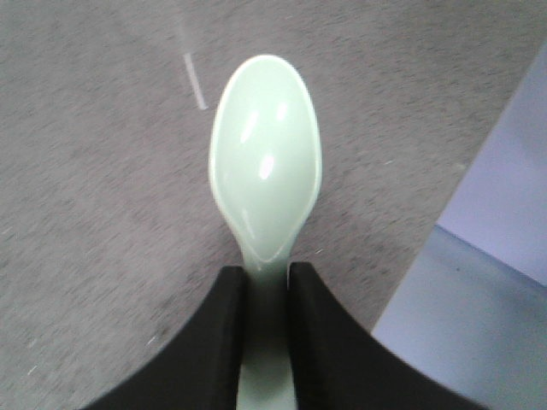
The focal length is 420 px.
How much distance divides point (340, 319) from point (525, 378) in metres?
1.230

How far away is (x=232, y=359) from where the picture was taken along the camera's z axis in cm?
8.1

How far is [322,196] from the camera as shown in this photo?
407 mm

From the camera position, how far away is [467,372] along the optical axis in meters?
1.058

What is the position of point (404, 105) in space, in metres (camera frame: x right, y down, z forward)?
(0.150, -0.087, 0.453)

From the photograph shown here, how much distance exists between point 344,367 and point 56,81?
499mm

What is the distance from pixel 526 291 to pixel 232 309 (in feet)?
4.206

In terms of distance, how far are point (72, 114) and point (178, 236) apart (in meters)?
0.190

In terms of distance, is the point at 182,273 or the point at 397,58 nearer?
the point at 182,273

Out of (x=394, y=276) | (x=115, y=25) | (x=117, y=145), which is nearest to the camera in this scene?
(x=394, y=276)

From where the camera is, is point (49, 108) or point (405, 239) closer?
point (405, 239)

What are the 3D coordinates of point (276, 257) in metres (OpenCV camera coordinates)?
(0.004, 0.020, 0.119)

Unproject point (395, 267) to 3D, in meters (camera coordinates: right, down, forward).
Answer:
(0.116, 0.072, 0.376)

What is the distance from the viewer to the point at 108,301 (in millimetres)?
364

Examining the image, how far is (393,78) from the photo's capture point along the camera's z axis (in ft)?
1.539

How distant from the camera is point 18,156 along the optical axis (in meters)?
0.433

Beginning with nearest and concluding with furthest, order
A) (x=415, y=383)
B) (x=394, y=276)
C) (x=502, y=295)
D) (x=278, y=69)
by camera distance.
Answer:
(x=415, y=383), (x=278, y=69), (x=394, y=276), (x=502, y=295)

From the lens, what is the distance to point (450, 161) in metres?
0.423

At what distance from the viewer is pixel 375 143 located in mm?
433

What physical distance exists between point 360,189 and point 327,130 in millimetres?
74

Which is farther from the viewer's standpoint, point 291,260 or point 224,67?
point 224,67

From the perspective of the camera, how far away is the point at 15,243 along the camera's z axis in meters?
0.387

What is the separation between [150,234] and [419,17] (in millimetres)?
399
